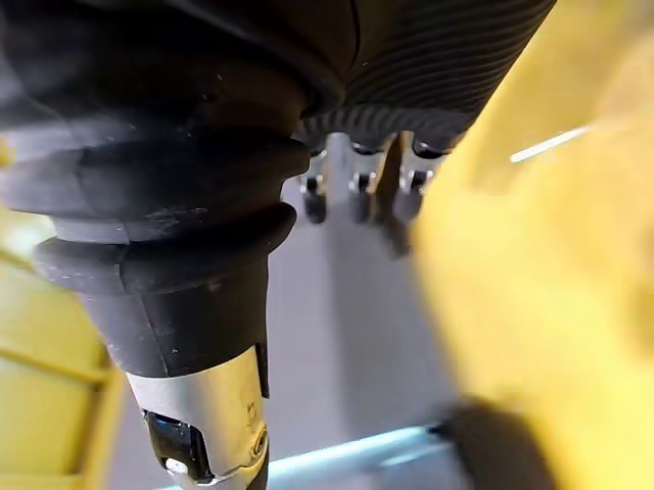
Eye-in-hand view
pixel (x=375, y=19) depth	67 millimetres
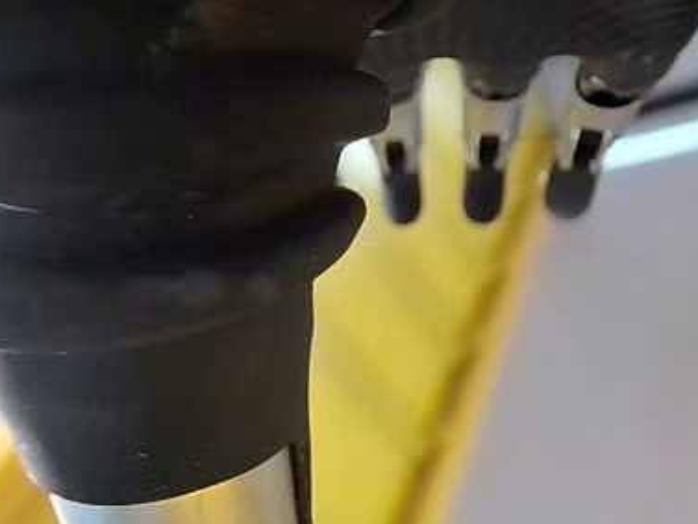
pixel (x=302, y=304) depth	82 millimetres
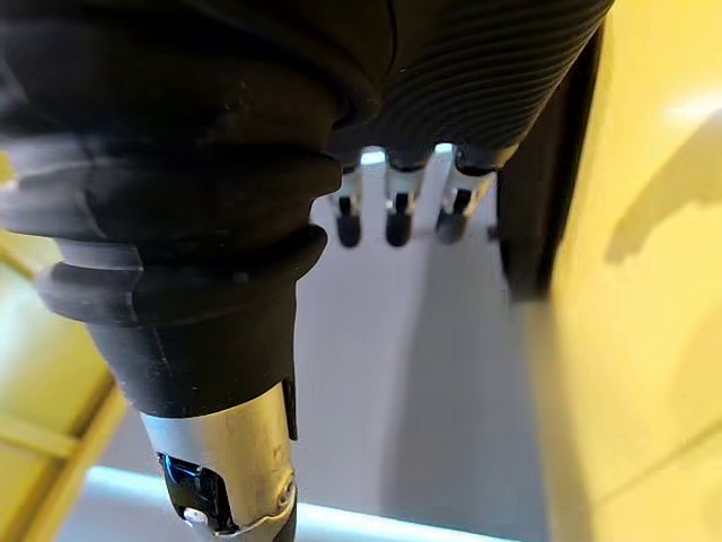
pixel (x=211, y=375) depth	78 millimetres
